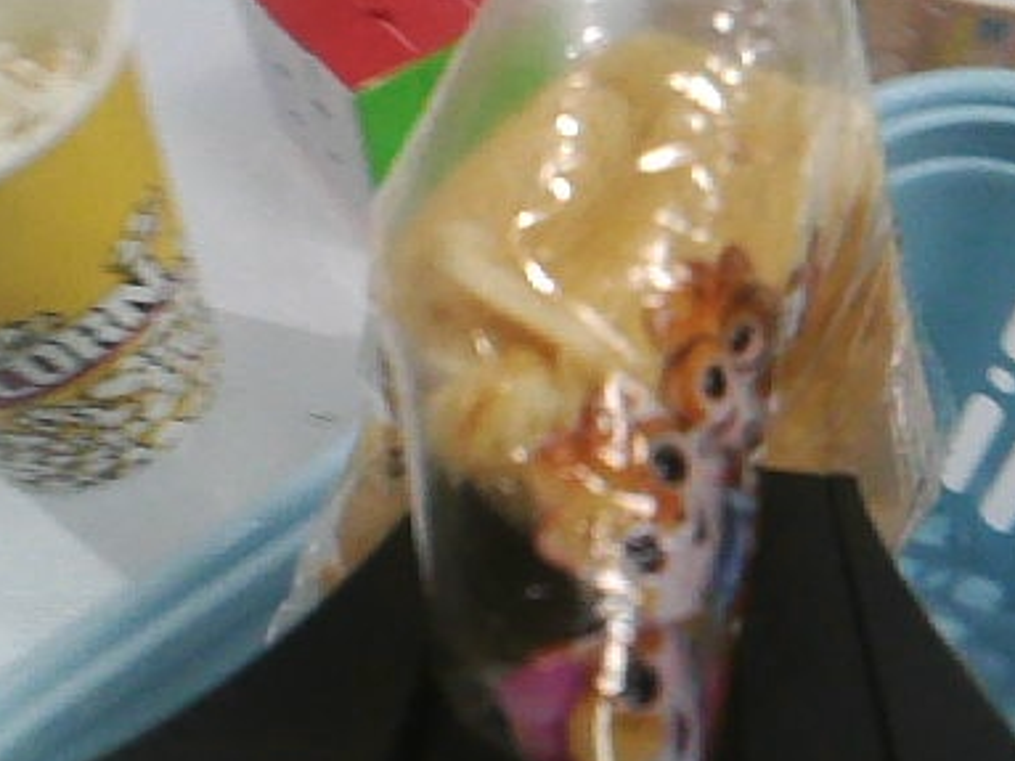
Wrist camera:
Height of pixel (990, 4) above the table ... 3.4 inches
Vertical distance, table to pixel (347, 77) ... 3.7 inches
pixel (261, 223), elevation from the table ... 0.0 inches
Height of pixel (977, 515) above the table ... 1.1 inches
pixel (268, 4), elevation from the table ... 3.6 inches
